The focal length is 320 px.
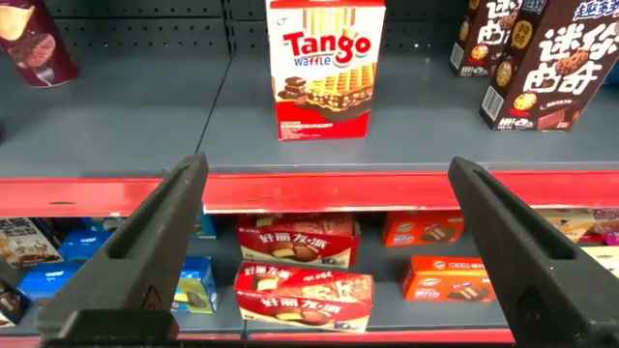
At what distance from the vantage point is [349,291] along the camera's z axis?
19.76 inches

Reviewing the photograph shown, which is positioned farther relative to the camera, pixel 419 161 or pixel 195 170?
pixel 419 161

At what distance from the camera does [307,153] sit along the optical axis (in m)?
0.32

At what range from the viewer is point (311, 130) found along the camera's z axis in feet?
1.08

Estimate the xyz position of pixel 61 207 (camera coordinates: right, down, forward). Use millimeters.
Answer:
(-237, 33, 302)

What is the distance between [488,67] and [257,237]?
485 mm

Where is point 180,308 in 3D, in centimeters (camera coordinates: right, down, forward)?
(-23.1, 24.6, 56.9)

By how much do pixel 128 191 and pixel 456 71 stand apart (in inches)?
17.52

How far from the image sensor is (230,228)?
694 millimetres

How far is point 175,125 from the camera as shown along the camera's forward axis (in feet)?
1.18

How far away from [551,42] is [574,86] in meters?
0.06

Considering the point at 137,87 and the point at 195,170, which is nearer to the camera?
the point at 195,170

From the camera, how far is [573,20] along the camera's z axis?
276mm

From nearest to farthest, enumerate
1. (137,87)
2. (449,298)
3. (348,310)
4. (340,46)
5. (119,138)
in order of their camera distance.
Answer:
(340,46), (119,138), (137,87), (348,310), (449,298)

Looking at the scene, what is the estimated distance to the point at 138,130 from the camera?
350mm

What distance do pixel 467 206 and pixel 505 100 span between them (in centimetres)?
28.0

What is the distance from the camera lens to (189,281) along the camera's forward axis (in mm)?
510

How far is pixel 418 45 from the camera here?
50.0cm

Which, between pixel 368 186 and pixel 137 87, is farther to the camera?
pixel 137 87

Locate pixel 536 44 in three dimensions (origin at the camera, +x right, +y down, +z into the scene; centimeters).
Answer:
(21.2, -12.0, 29.0)

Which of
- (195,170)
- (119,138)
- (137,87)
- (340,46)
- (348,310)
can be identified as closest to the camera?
(195,170)

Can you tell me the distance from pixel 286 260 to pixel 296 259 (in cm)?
2.1

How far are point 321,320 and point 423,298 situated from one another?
0.21 m
